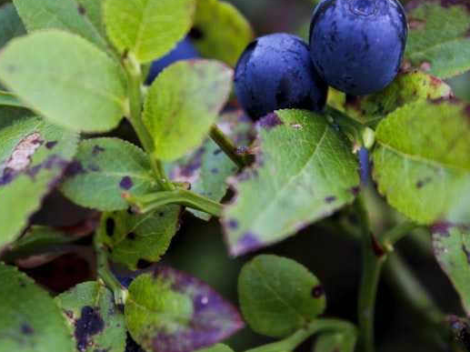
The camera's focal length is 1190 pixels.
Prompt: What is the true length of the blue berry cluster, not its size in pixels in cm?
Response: 1.5 centimeters.

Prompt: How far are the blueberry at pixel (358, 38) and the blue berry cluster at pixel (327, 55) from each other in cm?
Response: 0.4 centimeters.

